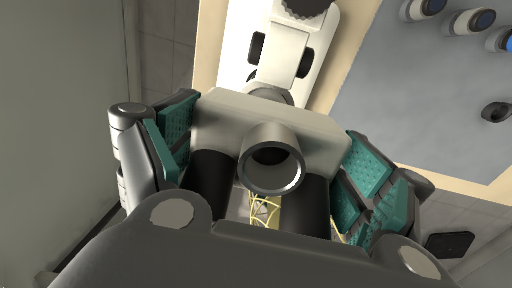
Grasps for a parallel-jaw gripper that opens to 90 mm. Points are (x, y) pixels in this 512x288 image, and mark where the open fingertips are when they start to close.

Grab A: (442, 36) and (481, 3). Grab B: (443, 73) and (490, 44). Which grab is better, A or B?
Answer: A

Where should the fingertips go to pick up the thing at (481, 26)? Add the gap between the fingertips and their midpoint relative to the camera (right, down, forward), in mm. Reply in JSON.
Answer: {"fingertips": [[454, 43], [469, 0]], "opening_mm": 55, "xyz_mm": [310, -182, 275]}

